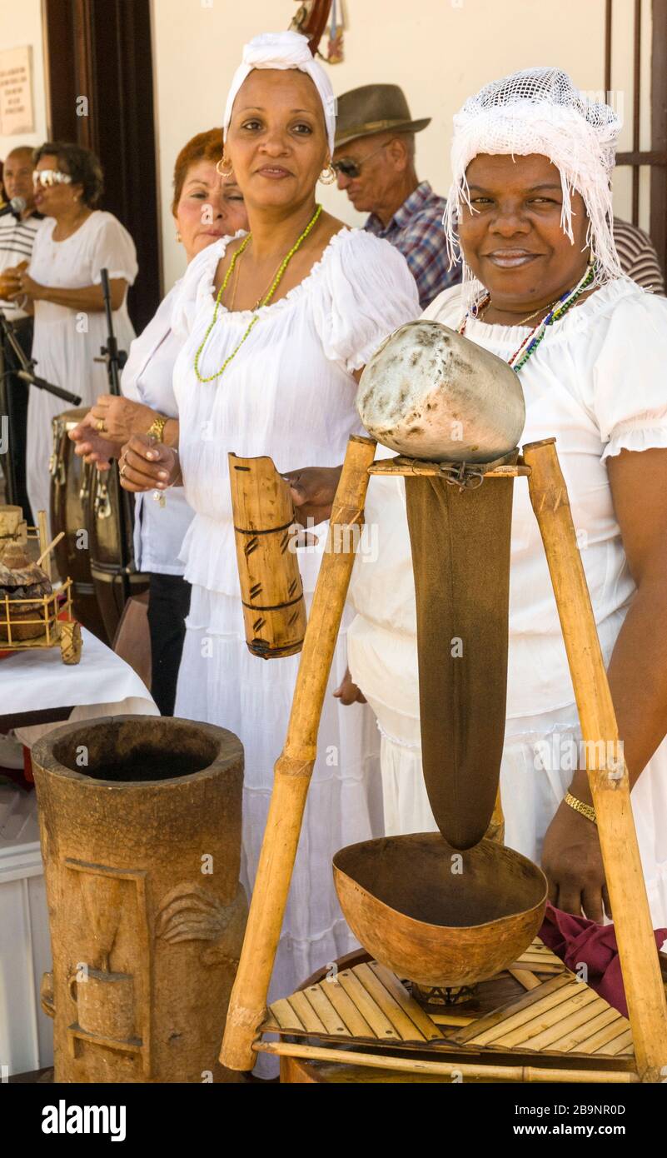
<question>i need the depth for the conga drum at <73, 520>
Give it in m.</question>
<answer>Approximately 4.320 m.</answer>
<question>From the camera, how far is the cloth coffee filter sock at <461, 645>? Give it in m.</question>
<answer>Depth: 2.007 m.</answer>
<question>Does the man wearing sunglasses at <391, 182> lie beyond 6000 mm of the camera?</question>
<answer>No.</answer>
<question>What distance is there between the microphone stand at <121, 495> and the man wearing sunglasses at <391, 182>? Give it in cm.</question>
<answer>Around 91.4 cm, point to point.</answer>
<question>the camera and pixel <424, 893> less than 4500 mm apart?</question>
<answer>Yes.</answer>
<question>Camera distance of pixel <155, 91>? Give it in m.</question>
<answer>Somewhere near 5.403 m.</answer>
